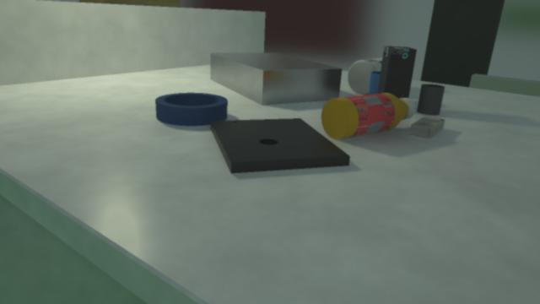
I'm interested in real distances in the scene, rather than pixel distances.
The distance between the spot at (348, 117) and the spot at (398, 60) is 219mm.
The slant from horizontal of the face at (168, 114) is 90°.
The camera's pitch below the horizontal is 20°.
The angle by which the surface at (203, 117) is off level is 90°.
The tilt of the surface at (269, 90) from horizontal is 90°.
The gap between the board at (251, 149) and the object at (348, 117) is 15mm.
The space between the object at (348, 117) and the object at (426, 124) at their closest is 10mm.
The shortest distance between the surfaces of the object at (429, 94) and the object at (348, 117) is 93mm.
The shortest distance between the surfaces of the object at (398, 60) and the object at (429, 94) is 18mm.
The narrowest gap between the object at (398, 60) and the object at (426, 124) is 83mm.
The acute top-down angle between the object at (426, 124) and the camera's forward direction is 36°.
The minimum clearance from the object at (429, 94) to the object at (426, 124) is 74mm.
